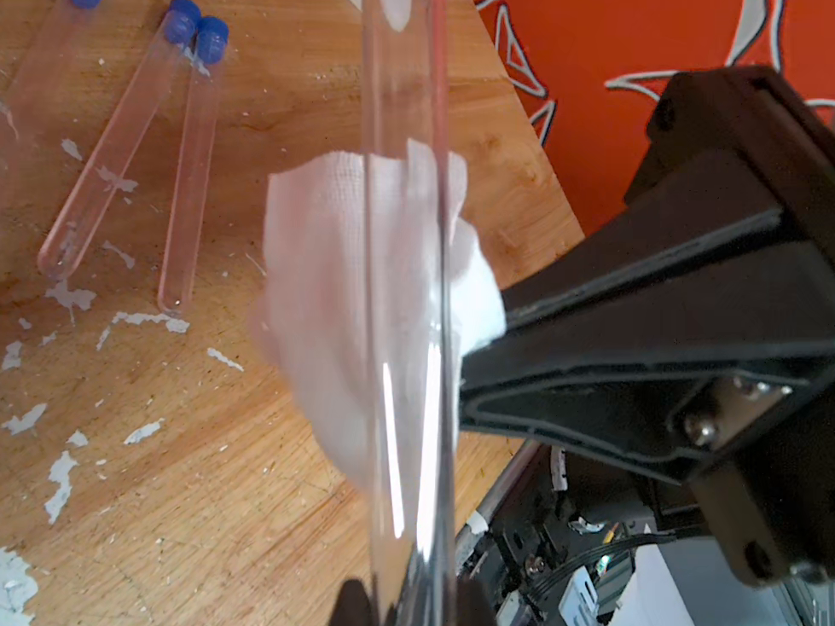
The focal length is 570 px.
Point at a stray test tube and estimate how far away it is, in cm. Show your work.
Pixel: (212, 31)
Endpoints: (171, 315), (216, 18)
Size in pixels = sqrt((216 - 171)^2 + (315 - 18)^2) = 300 px
True size: about 15.4 cm
Distance = focal length * true size / size in pixels = 570 * 15.4 / 300 = 29.3 cm
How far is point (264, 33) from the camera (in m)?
0.356
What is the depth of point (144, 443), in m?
0.228
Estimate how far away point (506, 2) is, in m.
0.674
